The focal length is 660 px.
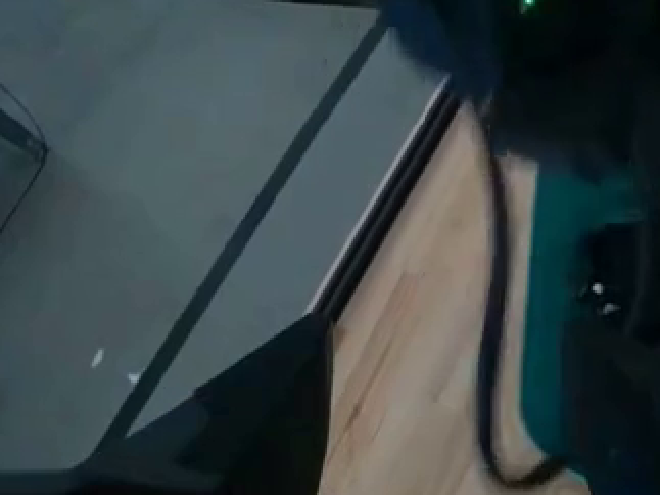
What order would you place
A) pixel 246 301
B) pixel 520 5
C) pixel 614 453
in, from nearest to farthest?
pixel 614 453, pixel 520 5, pixel 246 301

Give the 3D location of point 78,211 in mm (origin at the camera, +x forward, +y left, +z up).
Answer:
(2519, 911, 133)

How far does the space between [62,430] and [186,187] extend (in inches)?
33.34

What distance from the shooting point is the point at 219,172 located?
2.27 meters

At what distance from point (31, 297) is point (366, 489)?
2109mm

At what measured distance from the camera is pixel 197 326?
1964mm

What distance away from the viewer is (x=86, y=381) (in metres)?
2.06

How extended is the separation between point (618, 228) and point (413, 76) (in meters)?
1.61

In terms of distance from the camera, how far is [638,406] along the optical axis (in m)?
0.08

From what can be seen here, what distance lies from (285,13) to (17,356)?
1.55m

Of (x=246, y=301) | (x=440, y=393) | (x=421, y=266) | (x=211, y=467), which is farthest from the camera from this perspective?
(x=246, y=301)

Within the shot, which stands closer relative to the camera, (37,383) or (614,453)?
(614,453)

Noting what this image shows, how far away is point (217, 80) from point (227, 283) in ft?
3.06

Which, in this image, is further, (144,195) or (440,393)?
(144,195)

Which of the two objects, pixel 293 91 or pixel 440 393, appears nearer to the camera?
pixel 440 393

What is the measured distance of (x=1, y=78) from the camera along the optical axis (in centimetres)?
336.0

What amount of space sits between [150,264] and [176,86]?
82.0 centimetres

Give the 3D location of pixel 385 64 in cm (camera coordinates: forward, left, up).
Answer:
(216.2, -18.6, 60.2)

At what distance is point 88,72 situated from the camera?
3.01m

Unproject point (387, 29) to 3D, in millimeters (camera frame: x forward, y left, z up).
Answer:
(2251, -200, 748)

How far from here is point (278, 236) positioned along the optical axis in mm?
1992

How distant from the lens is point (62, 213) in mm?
2558

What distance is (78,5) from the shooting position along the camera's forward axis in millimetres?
3408
